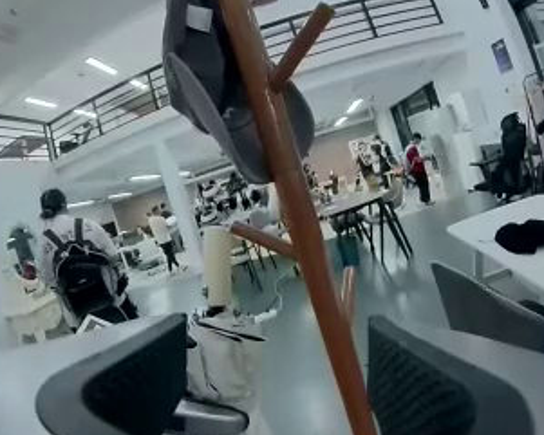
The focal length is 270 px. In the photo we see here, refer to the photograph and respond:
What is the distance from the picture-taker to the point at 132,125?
388.9 centimetres

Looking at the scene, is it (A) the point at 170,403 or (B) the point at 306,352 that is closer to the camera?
(A) the point at 170,403

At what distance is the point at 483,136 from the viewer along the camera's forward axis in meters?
3.348

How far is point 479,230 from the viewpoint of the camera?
99.8 cm

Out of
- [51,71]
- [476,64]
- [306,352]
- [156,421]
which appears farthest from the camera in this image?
[51,71]

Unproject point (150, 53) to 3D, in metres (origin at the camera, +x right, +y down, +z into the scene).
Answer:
(-2.056, -2.688, 3.831)

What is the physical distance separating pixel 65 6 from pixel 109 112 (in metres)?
1.938

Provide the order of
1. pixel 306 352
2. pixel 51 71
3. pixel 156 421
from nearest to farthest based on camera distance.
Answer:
pixel 156 421 < pixel 306 352 < pixel 51 71

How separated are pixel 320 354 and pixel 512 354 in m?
1.897

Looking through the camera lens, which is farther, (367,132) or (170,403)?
(367,132)

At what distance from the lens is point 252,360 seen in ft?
0.871

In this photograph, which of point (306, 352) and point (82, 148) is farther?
point (82, 148)

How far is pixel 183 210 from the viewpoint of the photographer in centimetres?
401.2

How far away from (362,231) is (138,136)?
142.68 inches

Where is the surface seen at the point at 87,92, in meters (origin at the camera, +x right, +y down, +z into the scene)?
(-3.428, -2.201, 4.143)

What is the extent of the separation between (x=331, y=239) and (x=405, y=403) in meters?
3.608

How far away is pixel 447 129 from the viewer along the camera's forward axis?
12.403ft

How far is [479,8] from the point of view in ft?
8.245

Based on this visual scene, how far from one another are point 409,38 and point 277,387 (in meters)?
4.593

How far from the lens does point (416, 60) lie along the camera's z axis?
3404 millimetres

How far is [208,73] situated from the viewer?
26.8 centimetres

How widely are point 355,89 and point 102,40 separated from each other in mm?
4318

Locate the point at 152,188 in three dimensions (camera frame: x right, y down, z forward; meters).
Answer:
(-2.182, -0.497, 4.737)
